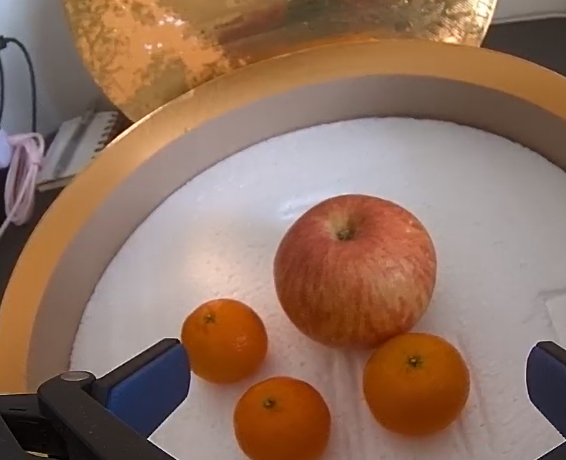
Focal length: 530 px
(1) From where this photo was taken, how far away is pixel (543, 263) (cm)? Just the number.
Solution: 27.2
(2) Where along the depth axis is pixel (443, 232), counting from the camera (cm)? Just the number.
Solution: 31.0
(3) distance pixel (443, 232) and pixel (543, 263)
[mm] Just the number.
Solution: 64
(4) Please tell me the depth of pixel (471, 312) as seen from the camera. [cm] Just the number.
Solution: 26.7
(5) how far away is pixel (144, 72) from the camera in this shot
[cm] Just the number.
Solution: 41.9
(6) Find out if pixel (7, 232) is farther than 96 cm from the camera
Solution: No
